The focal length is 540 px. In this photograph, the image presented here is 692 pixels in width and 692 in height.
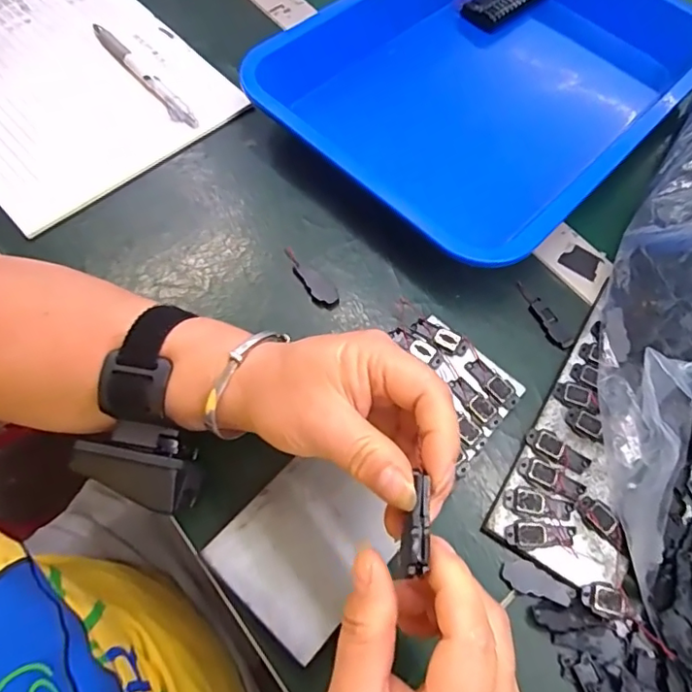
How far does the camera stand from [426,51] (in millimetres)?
481

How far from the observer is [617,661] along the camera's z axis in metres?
0.282

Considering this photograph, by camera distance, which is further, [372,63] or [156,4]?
[156,4]

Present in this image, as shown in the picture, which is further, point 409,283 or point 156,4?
point 156,4

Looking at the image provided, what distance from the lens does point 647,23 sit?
46.7 cm

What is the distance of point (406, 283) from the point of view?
15.09 inches

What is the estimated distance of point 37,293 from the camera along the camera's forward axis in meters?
0.315

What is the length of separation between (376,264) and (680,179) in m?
0.213

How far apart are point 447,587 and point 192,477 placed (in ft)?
0.506

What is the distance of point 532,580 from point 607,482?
74 millimetres

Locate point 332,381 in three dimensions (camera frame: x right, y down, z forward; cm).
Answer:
(-0.5, 1.5, 23.8)

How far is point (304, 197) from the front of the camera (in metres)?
0.418

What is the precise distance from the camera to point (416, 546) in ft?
0.691

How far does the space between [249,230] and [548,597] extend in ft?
1.010

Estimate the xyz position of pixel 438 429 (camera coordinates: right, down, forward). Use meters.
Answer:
(0.038, 0.033, 0.218)

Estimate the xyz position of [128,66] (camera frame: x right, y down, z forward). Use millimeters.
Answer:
(-184, -241, 473)

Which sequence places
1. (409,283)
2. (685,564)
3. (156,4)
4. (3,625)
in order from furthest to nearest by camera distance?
(156,4), (409,283), (685,564), (3,625)

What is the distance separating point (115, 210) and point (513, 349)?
30.8 centimetres

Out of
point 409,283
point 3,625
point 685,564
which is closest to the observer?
point 3,625

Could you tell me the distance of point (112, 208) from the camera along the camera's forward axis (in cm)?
41.9

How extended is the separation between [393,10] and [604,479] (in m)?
0.428

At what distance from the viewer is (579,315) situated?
364mm

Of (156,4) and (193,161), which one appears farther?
(156,4)
